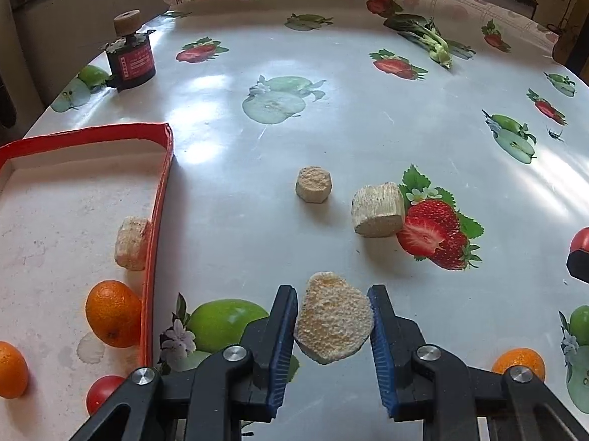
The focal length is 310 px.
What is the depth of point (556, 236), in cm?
23.1
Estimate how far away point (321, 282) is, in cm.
10.7
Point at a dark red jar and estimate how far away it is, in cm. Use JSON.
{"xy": [131, 59], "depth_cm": 27.2}
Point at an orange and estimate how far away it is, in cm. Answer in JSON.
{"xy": [520, 358], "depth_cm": 13.9}
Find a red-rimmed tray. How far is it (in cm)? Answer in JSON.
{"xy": [158, 207], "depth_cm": 17.0}
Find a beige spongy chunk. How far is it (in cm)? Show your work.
Pixel: (332, 325)
Endpoints: (302, 301), (363, 343)
Apparent size = √((363 − 302)² + (343 − 301)²) = 74 px
Real size ≈ 2.5 cm
Distance = focal length × real size / apparent size = 310 × 2.5 / 74 = 10.5 cm
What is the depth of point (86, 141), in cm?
20.2
